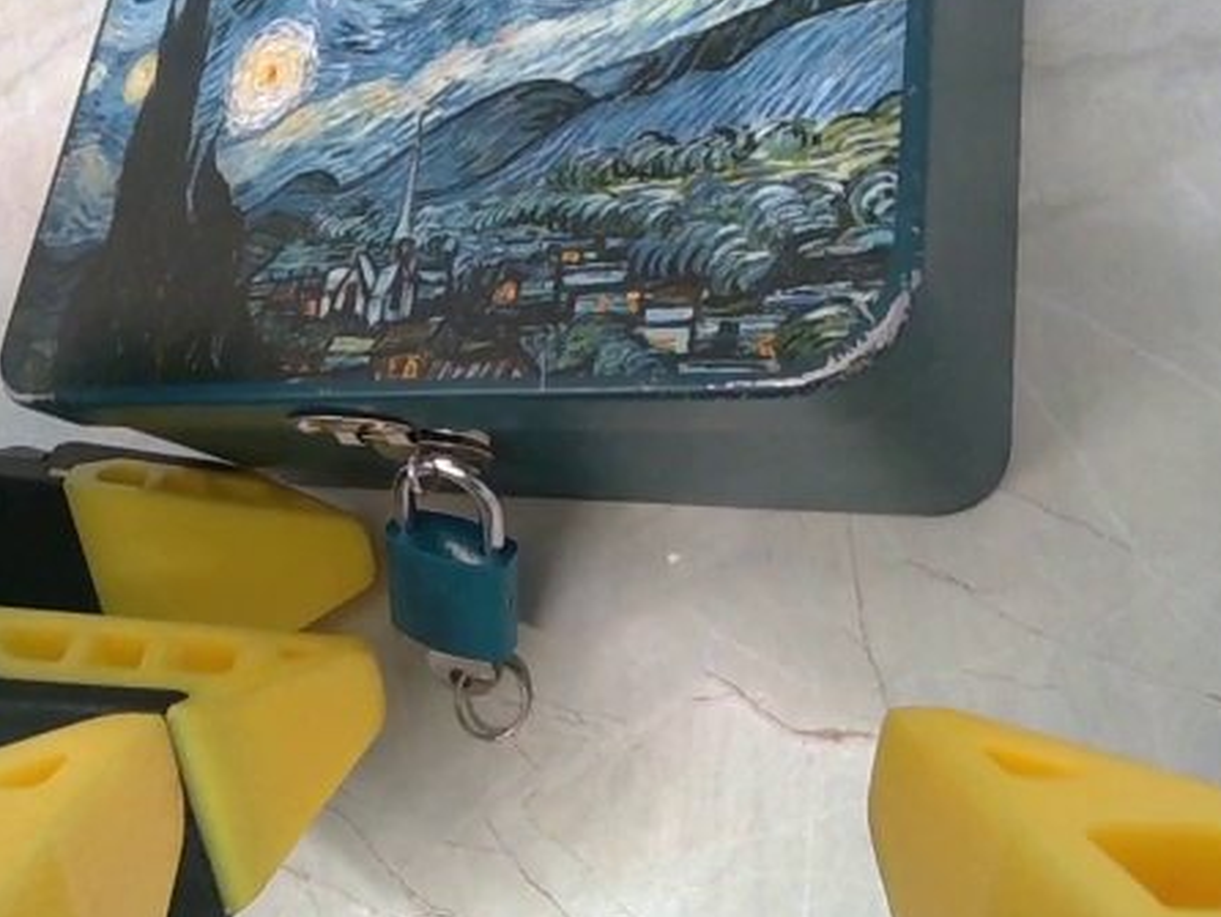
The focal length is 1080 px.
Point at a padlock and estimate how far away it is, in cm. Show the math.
Location: (453, 565)
Edge pixels: (390, 558), (516, 558)
Apparent size = 516 - 390 = 126 px
Real size ~ 2.3 cm
Distance = focal length * real size / apparent size = 1080 * 2.3 / 126 = 19.7 cm
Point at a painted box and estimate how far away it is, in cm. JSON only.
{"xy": [557, 83], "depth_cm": 15.2}
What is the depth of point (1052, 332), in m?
0.18
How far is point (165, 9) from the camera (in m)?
0.22
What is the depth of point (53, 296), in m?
0.21
